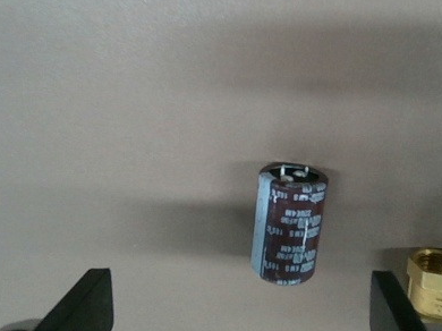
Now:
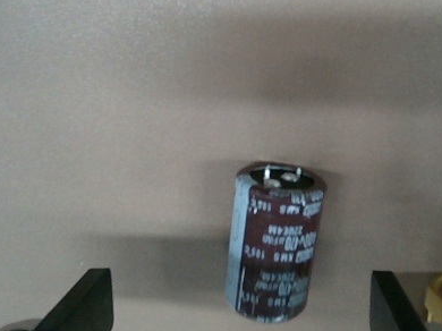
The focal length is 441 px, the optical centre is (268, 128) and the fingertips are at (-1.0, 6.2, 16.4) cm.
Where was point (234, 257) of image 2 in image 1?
[258, 235]
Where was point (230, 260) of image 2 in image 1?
[255, 237]
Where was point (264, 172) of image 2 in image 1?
[280, 170]
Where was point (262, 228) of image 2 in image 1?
[281, 212]
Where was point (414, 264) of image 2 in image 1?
[398, 241]
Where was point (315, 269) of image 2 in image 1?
[321, 242]
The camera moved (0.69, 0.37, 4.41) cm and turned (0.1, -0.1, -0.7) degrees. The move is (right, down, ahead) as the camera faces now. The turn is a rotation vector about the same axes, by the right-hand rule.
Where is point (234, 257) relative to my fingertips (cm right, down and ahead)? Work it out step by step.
Match in image 1: (258, 235)
Lens distortion: small
With the camera's turn undone = (258, 235) rotated by (-0.1, 0.1, 0.7) degrees = (257, 236)
Shift in x = 257 - 234 = 23 px
Pixels from centre = 257 - 268 = -11 px
Depth = (focal length * move right - pixels from centre * move ahead) / shift = (441 * 0.69 - (-11) * 4.41) / 23 = (304.29 - (-48.51)) / 23 = 352.8 / 23 = 15.3 cm
Right of the camera = (x - centre x) * depth / focal length = (234 - 268) * 15.3 / 441 = -1.2 cm
Down from the camera = (y - centre y) * depth / focal length = (257 - 128) * 15.3 / 441 = 4.5 cm
From the fingertips = (right, down, depth) - fingertips = (-1.2, 4.5, 15.3) - (-1.0, 6.2, 16.4) = (-0.2, -1.7, -1.1) cm
If I closed now, would that point be between the fingertips? no
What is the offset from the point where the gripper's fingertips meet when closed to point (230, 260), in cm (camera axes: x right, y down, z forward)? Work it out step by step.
Match in image 1: (255, 237)
Lens distortion: small
With the camera's turn undone = (255, 237) rotated by (-0.1, 0.1, 0.7) degrees = (254, 238)
Shift in x = 254 - 230 = 24 px
Pixels from centre = 254 - 268 = -14 px
Depth = (focal length * move right - pixels from centre * move ahead) / shift = (441 * 0.69 - (-14) * 4.41) / 24 = (304.29 - (-61.74)) / 24 = 366.03 / 24 = 15.3 cm
Right of the camera = (x - centre x) * depth / focal length = (230 - 268) * 15.3 / 441 = -1.3 cm
Down from the camera = (y - centre y) * depth / focal length = (260 - 128) * 15.3 / 441 = 4.6 cm
From the fingertips = (right, down, depth) - fingertips = (-1.3, 4.6, 15.3) - (-1.0, 6.2, 16.4) = (-0.3, -1.6, -1.1) cm
If I closed now, would that point be between the fingertips? maybe
